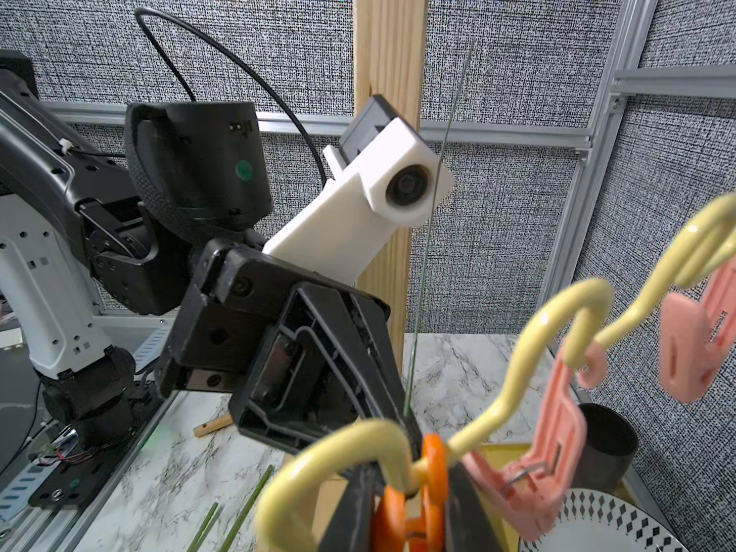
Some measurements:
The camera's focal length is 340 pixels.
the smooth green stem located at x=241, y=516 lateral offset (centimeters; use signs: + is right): -20.9
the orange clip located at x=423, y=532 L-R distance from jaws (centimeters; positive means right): +0.3
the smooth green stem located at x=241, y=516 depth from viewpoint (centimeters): 42.4
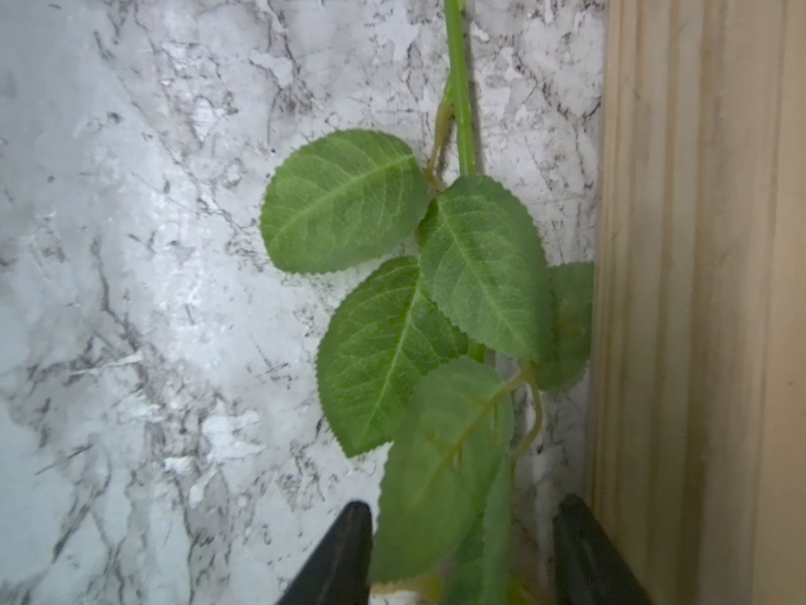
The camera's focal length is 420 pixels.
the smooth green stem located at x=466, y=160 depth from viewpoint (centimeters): 13.0
